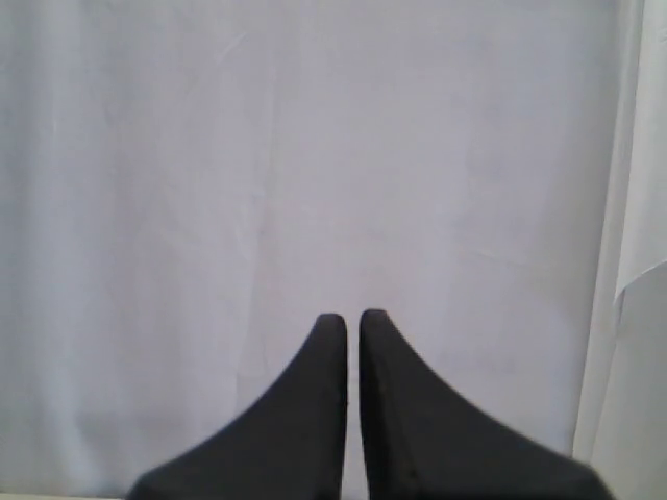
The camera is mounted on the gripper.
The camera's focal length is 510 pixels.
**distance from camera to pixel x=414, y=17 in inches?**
27.3 inches or so.

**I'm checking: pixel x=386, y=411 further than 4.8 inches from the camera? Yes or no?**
no

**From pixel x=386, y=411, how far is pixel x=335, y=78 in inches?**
They're about 26.1 inches apart.

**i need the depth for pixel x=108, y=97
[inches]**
I'd estimate 27.9 inches.

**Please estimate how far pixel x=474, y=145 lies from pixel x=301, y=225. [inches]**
10.2 inches or so.

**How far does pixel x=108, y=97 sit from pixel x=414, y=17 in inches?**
16.9 inches

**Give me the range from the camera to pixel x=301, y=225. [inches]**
Close to 28.0 inches.

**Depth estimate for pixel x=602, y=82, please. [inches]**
Roughly 27.2 inches from the viewpoint.

